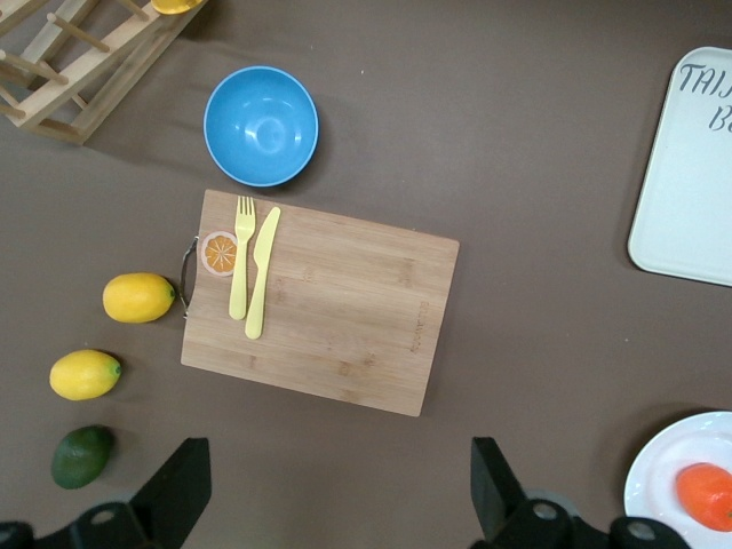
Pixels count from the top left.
1. Would pushing the orange at (220, 245) to the left, as seen from the camera, move it toward the lime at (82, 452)?
Yes.
2. If I poke the orange at (220, 245) on its left side, will it slide toward the centre of the photo?
Yes.
3. Which side edge of the frame is the lime closest to: left or right?
Left.
4. Which edge of the photo, right or left, is the plate at (698, 439) farther from?
Left.
